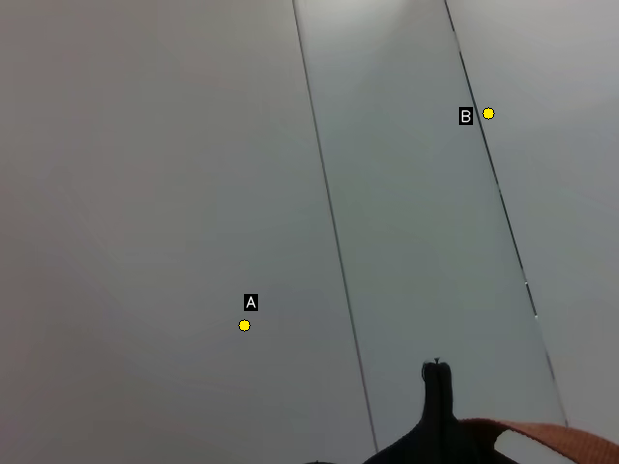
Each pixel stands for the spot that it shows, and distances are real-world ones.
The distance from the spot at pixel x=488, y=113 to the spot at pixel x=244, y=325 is 729 mm.
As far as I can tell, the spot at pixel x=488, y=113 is 1100 mm from the camera.
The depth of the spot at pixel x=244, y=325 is 580 mm.
